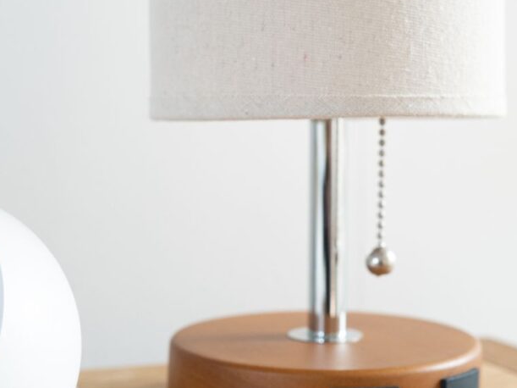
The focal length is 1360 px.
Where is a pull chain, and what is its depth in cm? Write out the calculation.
Location: (381, 249)
Edge pixels: (381, 275), (382, 119)
Size in pixels = √((382 - 381)² + (275 - 119)²) = 156 px
Real size ≈ 6.0 cm
Distance = focal length · real size / size in pixels = 1360 · 6.0 / 156 = 52.3 cm
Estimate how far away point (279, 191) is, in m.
0.64
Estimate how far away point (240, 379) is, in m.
0.46
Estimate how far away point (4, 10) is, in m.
0.58
